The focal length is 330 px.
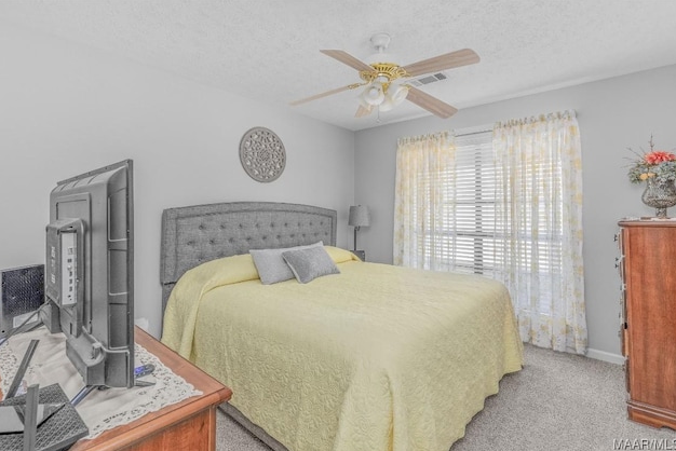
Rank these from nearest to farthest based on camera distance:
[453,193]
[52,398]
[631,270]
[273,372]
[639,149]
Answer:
1. [52,398]
2. [273,372]
3. [631,270]
4. [639,149]
5. [453,193]

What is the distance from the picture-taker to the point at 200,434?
38.0 inches

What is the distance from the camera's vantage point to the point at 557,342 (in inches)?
125

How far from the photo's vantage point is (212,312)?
2262 millimetres

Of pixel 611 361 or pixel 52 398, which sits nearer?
pixel 52 398

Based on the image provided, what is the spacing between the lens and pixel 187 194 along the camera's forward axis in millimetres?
2950

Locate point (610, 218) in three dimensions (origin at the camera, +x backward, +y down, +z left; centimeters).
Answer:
(-295, -6, -241)

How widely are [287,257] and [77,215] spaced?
198 centimetres

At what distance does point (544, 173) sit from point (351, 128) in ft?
8.11

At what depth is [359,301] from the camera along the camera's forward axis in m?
2.17

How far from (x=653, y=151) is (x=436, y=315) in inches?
97.4

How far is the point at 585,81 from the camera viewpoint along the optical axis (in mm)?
3022

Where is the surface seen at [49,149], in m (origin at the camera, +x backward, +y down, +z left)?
(-2.23, -0.51, 1.94)

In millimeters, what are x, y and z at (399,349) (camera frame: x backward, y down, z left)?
(-1530, 570, -280)

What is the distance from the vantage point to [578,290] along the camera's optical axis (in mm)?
3074

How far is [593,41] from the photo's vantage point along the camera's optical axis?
2331 mm

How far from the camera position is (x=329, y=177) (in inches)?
174

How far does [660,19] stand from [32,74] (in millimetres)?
4001

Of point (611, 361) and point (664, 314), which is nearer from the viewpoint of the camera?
point (664, 314)

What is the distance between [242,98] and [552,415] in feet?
12.0

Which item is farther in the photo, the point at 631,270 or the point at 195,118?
the point at 195,118

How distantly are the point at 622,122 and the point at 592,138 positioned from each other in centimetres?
23

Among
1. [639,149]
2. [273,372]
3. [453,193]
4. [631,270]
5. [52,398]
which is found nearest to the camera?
[52,398]
